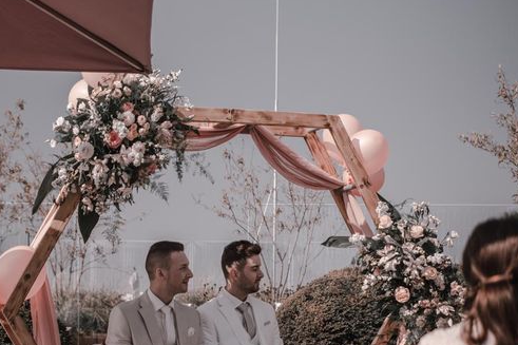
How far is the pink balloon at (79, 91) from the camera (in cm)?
535.9
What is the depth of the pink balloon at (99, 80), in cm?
525.4
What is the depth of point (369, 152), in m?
5.883
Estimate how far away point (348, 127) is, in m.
6.094
